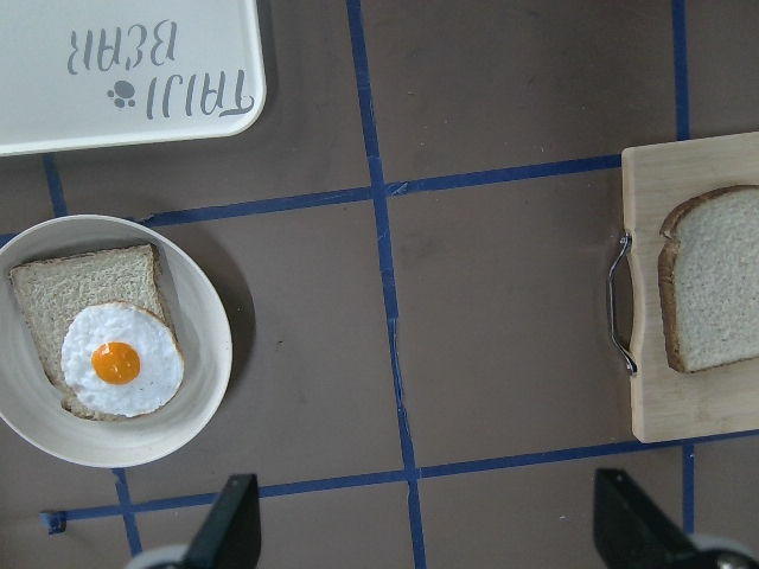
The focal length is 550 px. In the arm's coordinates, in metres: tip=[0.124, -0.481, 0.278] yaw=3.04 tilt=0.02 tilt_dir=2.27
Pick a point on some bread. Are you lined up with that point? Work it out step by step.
Bread: at (709, 254)
Going straight down, the gripper lands at: (392, 312)
Error right in the image ≈ 0.238 m
Error up in the image ≈ 0.043 m
Image right, in the arm's axes = (cos(yaw), sin(yaw)) = (cos(3.04), sin(3.04)) = (-0.995, 0.101)
Image up, in the arm's axes = (-sin(yaw), cos(yaw)) = (-0.101, -0.995)
Move = error right × image right + error up × image up = 0.238 × (-0.995, 0.101) + 0.043 × (-0.101, -0.995) = (-0.241, -0.019) m
Target = tip + move = (0.124, -0.481) + (-0.241, -0.019) = (-0.117, -0.500) m
Distance to move = √((-0.241)² + (-0.019)²) = 0.242 m
Lined up (within 0.02 m)? 0.242 ≥ 0.02, so no
